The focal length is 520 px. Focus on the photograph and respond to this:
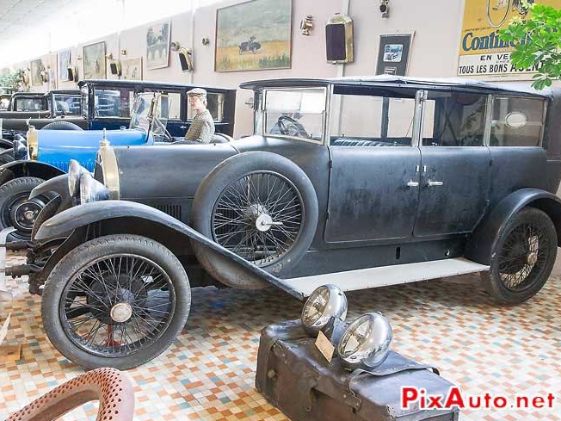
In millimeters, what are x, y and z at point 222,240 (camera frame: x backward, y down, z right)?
(-2830, 165, -319)

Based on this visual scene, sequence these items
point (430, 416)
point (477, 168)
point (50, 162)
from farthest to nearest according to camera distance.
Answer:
1. point (50, 162)
2. point (477, 168)
3. point (430, 416)

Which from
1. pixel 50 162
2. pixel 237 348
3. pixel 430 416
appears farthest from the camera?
pixel 50 162

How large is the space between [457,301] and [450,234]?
0.51 meters

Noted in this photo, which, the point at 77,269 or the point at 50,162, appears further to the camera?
the point at 50,162

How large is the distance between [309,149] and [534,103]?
6.14ft

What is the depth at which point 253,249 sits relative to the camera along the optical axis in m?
2.89

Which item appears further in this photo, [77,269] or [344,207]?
[344,207]

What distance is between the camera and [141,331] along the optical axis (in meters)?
2.62

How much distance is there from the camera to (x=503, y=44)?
4.15m

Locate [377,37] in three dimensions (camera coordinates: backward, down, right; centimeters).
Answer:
(-553, -184, 103)

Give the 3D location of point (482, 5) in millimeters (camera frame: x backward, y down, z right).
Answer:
(-2337, -914, 899)

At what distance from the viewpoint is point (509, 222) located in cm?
350

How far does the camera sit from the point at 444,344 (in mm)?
2938

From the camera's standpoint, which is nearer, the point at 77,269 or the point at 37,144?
the point at 77,269

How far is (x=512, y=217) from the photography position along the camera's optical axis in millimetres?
3500

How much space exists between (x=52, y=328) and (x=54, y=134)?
11.0 feet

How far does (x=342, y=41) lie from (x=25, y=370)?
183 inches

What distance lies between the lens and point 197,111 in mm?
4395

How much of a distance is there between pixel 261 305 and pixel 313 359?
4.54 feet

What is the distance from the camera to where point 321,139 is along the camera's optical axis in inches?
119

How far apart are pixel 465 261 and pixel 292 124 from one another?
151 centimetres

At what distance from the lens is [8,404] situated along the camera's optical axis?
6.84 feet
